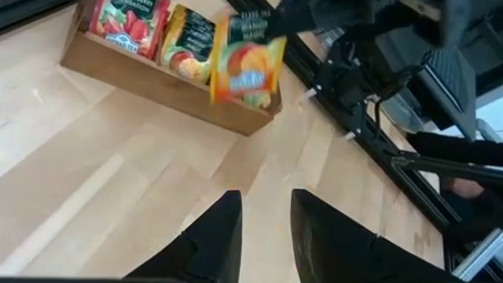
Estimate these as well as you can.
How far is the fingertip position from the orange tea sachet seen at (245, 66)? 8.4 inches
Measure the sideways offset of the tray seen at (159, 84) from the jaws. left 3.3 inches
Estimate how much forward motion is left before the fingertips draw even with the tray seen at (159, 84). 11.1 inches
